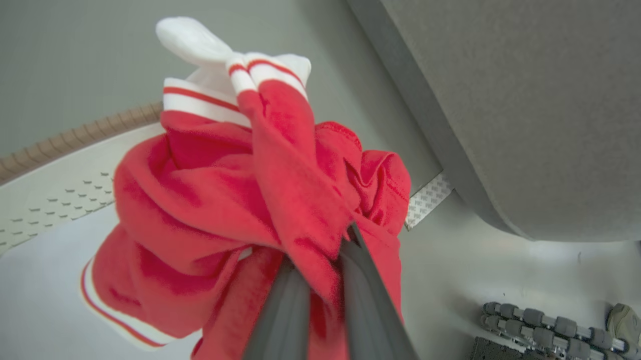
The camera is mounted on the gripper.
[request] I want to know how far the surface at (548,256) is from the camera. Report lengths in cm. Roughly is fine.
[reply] The surface at (548,256) has a depth from the camera of 50 cm.
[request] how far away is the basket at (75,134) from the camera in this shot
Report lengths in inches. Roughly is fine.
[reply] The depth of the basket at (75,134) is 6 in.
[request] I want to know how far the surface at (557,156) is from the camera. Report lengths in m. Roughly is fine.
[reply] From the viewpoint of this photo, the surface at (557,156) is 0.23 m away.
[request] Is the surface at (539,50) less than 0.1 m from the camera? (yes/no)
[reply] no
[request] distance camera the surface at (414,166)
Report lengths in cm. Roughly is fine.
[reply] The range from the camera to the surface at (414,166) is 42 cm.
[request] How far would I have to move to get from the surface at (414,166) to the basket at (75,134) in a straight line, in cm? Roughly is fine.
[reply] distance from the surface at (414,166) to the basket at (75,134) is roughly 42 cm
